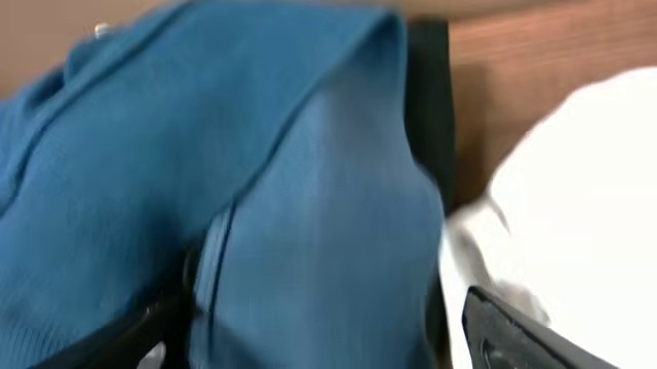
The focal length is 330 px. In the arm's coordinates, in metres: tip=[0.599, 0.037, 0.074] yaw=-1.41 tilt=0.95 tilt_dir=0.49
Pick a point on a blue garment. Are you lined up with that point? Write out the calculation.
Blue garment: pixel (210, 122)
Spot straight below the gripper: (326, 303)
Gap right in the picture ≈ -0.028 m
Gap up in the picture ≈ 0.052 m
Picture right, in the arm's axes = (cos(yaw), sin(yaw)) = (cos(-1.41), sin(-1.41)) = (0.160, -0.987)
Picture up, in the arm's axes = (-sin(yaw), cos(yaw)) = (0.987, 0.160)
Move = gap right × picture right + gap up × picture up = -0.028 × (0.160, -0.987) + 0.052 × (0.987, 0.160) = (0.047, 0.036) m
Target = tip + move = (0.599, 0.037) + (0.047, 0.036) = (0.646, 0.073) m
Length of the move = √(0.047² + 0.036²) = 0.059 m
Lined up (within 0.02 m)? 0.059 ≥ 0.02, so no
